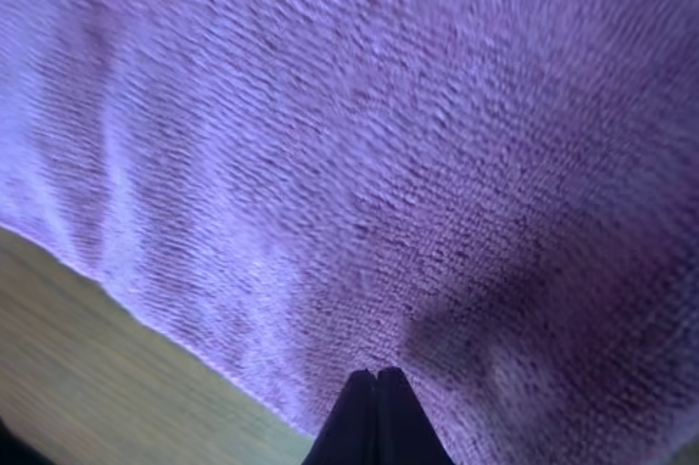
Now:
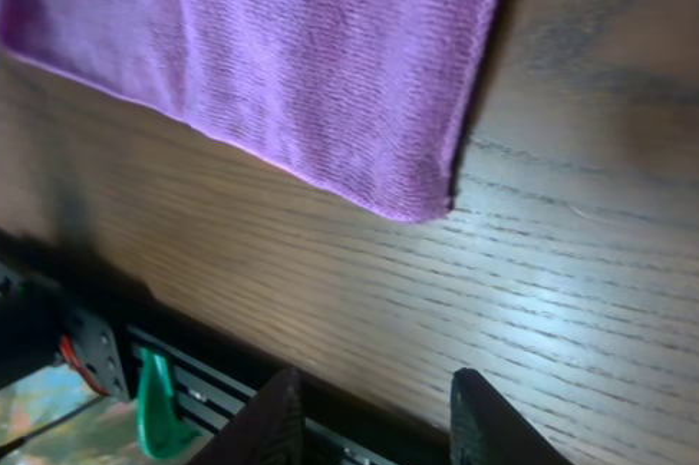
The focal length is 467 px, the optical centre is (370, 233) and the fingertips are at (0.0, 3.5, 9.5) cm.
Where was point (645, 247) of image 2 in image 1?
out of view
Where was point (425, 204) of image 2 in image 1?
out of view
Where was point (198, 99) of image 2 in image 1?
[128, 275]
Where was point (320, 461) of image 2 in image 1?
out of view
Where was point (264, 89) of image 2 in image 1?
[248, 298]
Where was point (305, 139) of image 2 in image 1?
[315, 397]
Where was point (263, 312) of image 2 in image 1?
out of view
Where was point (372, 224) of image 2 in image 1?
out of view
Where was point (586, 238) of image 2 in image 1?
out of view
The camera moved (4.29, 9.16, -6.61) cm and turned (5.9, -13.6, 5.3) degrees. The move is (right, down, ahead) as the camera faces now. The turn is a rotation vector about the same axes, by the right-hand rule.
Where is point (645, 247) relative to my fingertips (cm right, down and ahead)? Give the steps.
In image 1: out of view, so can't triangulate
Estimated depth ~ 13.3 cm
Right of the camera = (x - centre x) * depth / focal length = (645 - 370) * 13.3 / 467 = 7.8 cm
Down from the camera = (y - centre y) * depth / focal length = (247 - 233) * 13.3 / 467 = 0.4 cm
From the fingertips = (right, down, depth) - fingertips = (7.8, 0.4, 13.3) - (0.0, 3.5, 9.5) = (7.8, -3.1, 3.8) cm
Between the fingers? no
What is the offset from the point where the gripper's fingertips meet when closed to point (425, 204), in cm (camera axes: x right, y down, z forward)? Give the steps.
In image 1: out of view, so can't triangulate
Estimated depth ~ 15.7 cm
Right of the camera = (x - centre x) * depth / focal length = (425 - 370) * 15.7 / 467 = 1.8 cm
Down from the camera = (y - centre y) * depth / focal length = (204 - 233) * 15.7 / 467 = -1.0 cm
From the fingertips = (right, down, depth) - fingertips = (1.8, -1.0, 15.7) - (0.0, 3.5, 9.5) = (1.8, -4.5, 6.2) cm
Between the fingers? no
